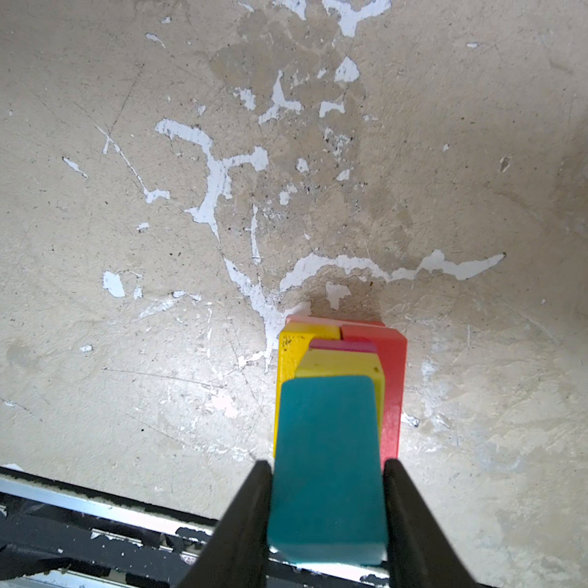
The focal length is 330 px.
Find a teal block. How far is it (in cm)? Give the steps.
Location: (327, 499)
Edge pixels: (274, 470), (380, 470)
Size in the image = 380 − 274 = 106 px
Actual size ≈ 2.9 cm
Depth = focal length × actual size ÷ size in the image = 330 × 2.9 ÷ 106 = 9.0 cm
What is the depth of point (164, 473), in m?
0.216
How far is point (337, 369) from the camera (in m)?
0.120
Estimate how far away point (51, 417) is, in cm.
21.5
